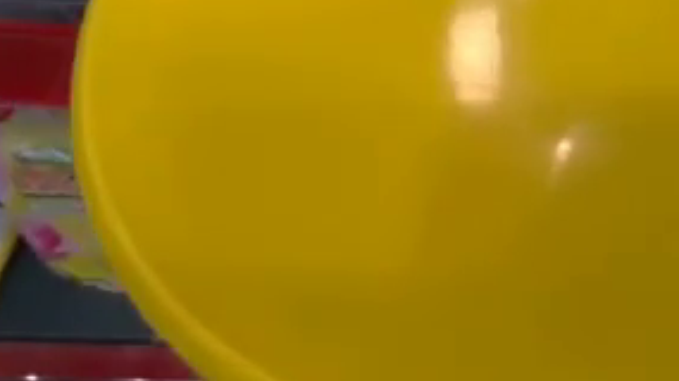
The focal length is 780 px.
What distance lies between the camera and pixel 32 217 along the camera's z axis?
675 millimetres

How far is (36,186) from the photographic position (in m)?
0.651

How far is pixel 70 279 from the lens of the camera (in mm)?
738

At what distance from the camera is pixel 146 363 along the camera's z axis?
71.1cm

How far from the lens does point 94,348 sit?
2.324ft
